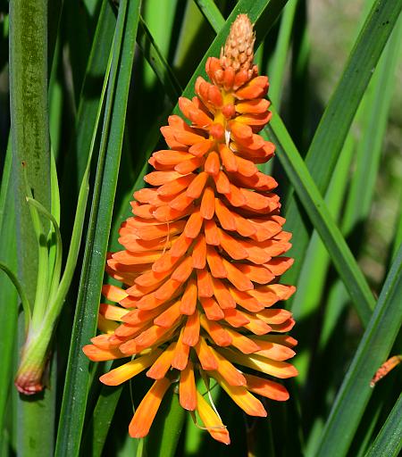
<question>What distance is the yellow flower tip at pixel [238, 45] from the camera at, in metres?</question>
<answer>0.401 metres.</answer>
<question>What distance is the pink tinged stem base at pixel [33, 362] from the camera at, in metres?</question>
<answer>0.461 metres.</answer>
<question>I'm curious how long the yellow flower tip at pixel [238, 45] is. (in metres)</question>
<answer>0.020 metres.</answer>
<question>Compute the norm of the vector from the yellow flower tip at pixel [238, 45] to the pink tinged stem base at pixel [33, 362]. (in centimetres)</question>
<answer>15.8 centimetres.</answer>
